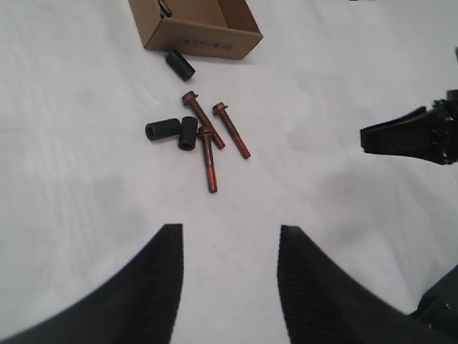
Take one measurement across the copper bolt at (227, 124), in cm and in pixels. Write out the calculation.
Real span ≈ 7.2 cm
Edges: (217, 104), (244, 158)
Span in pixels = sqrt((244 - 217)^2 + (158 - 104)^2) = 60 px
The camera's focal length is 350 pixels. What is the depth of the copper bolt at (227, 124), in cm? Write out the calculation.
Distance = focal length * real span / span in pixels = 350 * 7.2 / 60 = 42.0 cm
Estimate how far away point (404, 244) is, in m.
0.542
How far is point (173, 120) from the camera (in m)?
0.368
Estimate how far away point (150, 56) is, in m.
0.404
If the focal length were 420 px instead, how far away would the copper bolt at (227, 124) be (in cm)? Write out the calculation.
Distance = focal length * real span / span in pixels = 420 * 7.2 / 60 = 50.4 cm
